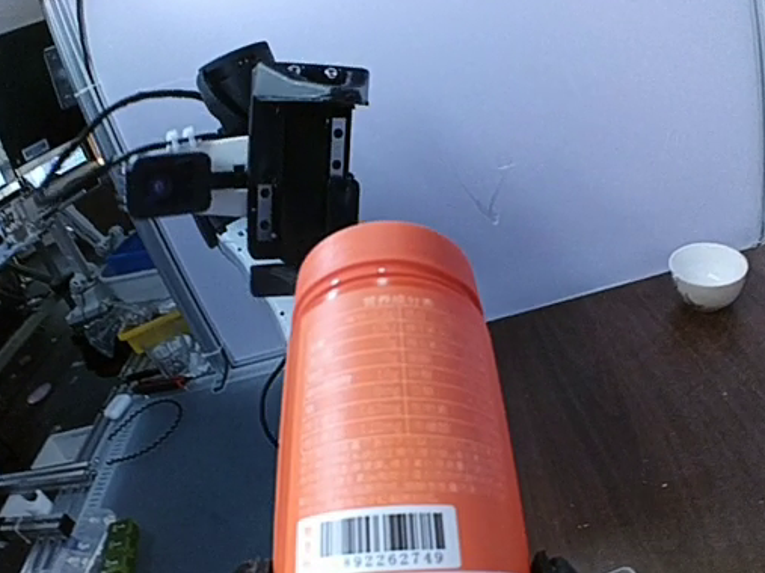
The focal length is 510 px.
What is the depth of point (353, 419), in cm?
9.0
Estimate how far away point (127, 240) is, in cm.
100.4
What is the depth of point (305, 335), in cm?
11.1
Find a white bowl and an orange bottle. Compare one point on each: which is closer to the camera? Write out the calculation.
White bowl: pixel (702, 264), depth ≈ 65.9 cm
Orange bottle: pixel (405, 554), depth ≈ 7.4 cm
Compare the depths: 7.4 < 65.9
Answer: orange bottle
